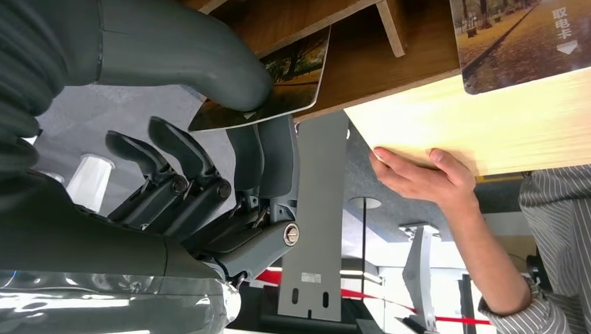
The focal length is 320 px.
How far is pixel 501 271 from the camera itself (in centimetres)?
38.0

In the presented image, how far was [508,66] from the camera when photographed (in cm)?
8.4

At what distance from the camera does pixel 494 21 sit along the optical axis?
0.290 ft

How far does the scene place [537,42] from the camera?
8.2 centimetres

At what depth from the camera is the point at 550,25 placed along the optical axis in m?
0.081

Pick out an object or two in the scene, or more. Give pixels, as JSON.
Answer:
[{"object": "glossy photo-printed card", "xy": [273, 83]}]

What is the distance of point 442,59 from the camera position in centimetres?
10.1

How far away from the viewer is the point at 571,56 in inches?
3.04

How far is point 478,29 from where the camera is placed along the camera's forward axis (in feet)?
0.295
